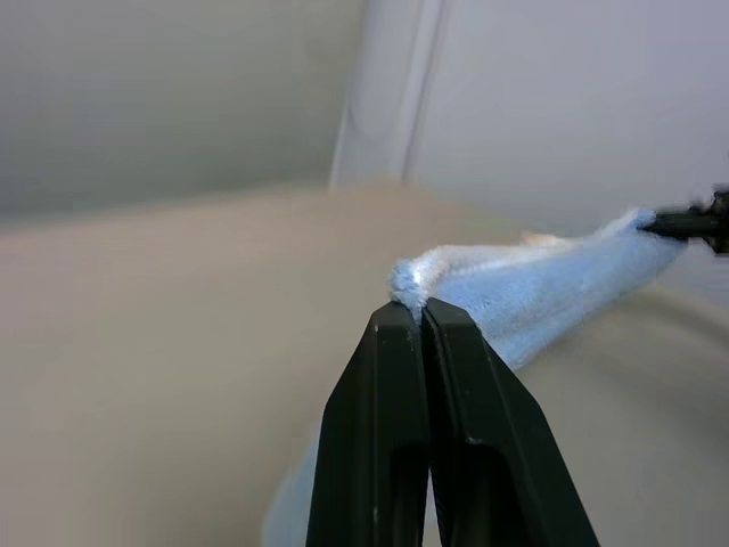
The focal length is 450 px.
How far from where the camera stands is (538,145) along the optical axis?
2.807ft

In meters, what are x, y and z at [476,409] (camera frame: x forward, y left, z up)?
(0.063, -0.016, -0.019)

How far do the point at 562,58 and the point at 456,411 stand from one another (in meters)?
0.914

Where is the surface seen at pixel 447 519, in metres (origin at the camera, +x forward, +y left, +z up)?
(0.068, -0.013, -0.037)

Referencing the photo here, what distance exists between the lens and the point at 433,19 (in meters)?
0.916

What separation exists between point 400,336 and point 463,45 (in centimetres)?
96.1

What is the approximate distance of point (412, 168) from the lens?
1.054 meters

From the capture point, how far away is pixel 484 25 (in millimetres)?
857

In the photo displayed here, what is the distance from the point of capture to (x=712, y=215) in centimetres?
39.7

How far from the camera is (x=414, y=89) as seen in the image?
992mm

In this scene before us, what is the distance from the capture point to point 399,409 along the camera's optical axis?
0.206 ft

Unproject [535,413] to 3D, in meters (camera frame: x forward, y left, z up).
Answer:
(0.065, -0.025, -0.020)

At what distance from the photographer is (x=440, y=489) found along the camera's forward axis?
68 mm

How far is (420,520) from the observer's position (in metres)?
0.065

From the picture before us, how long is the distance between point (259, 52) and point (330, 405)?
887 millimetres

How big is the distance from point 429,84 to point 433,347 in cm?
98.9
